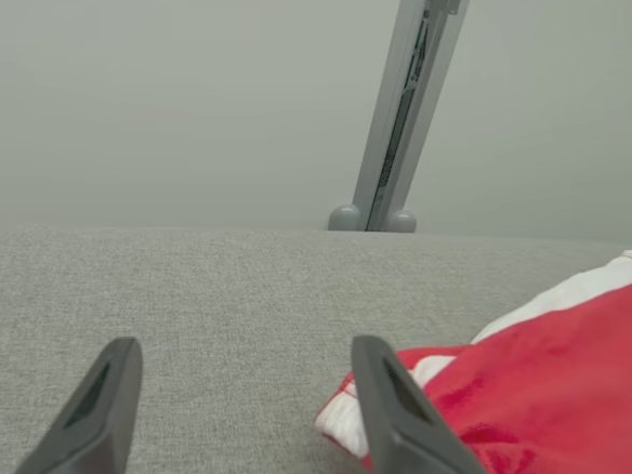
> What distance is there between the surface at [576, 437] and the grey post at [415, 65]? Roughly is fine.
56 centimeters
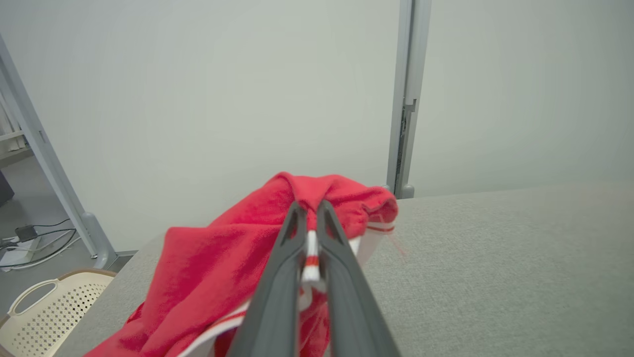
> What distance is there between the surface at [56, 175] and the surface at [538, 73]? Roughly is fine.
142 centimeters
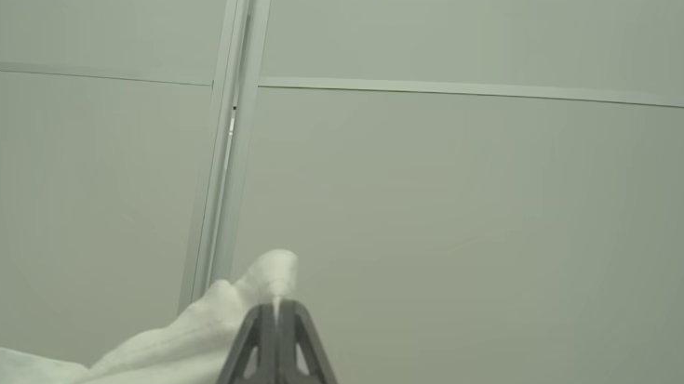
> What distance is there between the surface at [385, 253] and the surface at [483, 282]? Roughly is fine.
14 centimeters
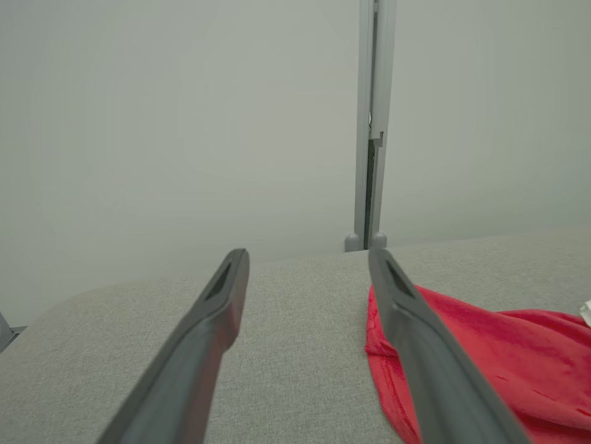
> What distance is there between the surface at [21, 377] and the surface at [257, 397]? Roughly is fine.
25 centimeters
